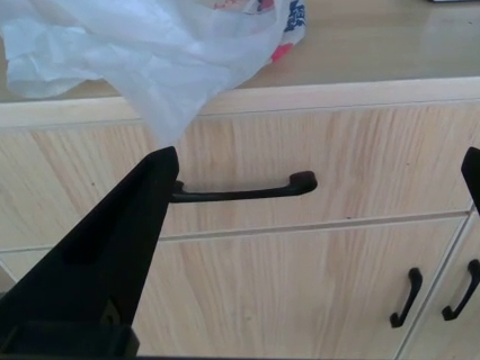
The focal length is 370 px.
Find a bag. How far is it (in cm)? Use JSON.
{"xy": [150, 26], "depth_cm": 17.8}
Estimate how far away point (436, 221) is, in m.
0.349
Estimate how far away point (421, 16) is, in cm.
34.1
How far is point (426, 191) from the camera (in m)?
0.317
